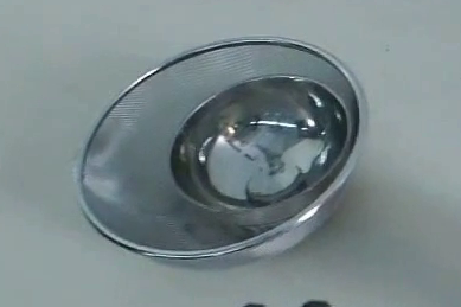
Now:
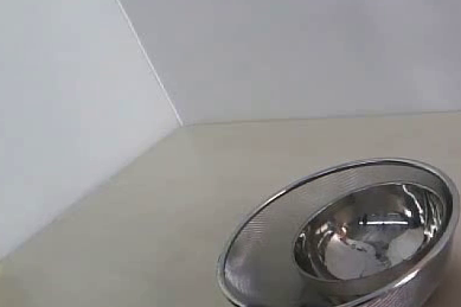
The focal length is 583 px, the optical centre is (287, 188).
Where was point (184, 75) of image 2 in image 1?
out of view
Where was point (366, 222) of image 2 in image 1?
[258, 121]
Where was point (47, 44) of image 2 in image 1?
out of view
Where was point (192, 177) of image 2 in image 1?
[57, 6]
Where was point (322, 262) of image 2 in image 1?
[204, 169]
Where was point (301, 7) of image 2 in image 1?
out of view
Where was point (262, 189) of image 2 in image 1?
[142, 38]
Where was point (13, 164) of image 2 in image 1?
out of view
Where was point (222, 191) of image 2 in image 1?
[93, 33]
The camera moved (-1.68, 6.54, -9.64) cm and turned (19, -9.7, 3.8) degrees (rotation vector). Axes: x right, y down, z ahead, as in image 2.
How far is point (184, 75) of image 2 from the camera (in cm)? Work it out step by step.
Same point in image 1: out of view, so can't triangulate
Estimated depth ≈ 108.4 cm
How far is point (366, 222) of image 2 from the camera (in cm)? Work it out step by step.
Same point in image 1: (258, 121)
Lens distortion: small
With the camera's turn undone = (258, 121) rotated by (-19, 9.7, -3.8) degrees = (360, 316)
Parallax in y = 316 − 222 = 94 px
Pixels from centre = 316 − 188 = 128 px
Depth = (focal length × move down − pixels from centre × move ahead) / parallax = (583 × 6.54 − 128 × (-9.64)) / 94 = (3812.82 − (-1233.92)) / 94 = 5046.74 / 94 = 53.7 cm
